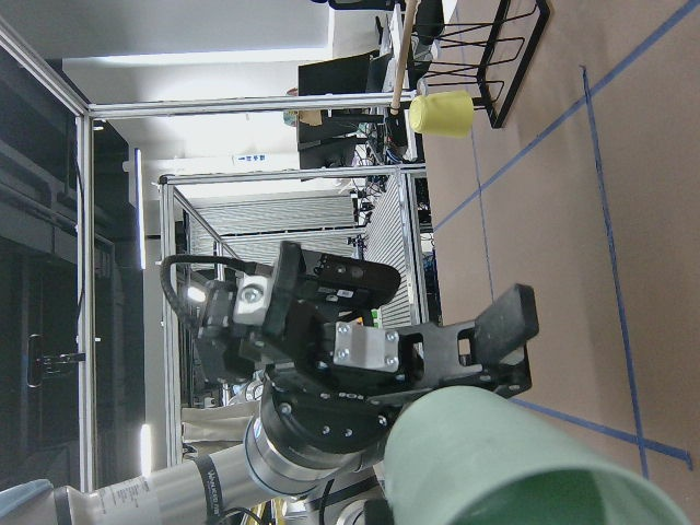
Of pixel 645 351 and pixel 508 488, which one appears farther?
pixel 645 351

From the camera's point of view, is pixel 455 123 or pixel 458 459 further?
pixel 455 123

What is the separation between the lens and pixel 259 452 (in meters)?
0.366

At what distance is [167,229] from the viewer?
1.907m

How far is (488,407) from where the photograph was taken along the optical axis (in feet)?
0.576

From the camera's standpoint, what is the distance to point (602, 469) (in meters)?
0.146

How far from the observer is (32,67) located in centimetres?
115.3

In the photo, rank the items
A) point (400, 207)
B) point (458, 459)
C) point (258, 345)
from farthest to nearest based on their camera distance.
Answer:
point (400, 207) > point (258, 345) > point (458, 459)

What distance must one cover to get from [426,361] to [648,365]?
1.232 feet

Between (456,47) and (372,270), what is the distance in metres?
0.942

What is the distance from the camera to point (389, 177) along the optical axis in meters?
2.211

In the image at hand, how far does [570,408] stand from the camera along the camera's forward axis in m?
0.710

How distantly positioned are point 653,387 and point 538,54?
18.44 inches

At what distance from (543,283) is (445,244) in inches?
20.84

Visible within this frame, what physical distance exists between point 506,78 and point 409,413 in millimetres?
756

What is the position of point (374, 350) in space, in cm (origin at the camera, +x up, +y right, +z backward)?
(-4.9, 1.3, -27.5)

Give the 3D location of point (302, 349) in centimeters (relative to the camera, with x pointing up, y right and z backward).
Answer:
(-4.7, -2.6, -26.6)

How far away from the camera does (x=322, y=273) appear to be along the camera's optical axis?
0.941ft

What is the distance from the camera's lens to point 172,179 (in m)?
1.951

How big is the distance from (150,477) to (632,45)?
2.335 ft

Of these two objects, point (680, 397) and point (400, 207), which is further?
point (400, 207)

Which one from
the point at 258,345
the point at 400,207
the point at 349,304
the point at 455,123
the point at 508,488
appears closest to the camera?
the point at 508,488

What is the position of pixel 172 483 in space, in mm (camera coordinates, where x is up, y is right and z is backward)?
(-256, -205, -579)
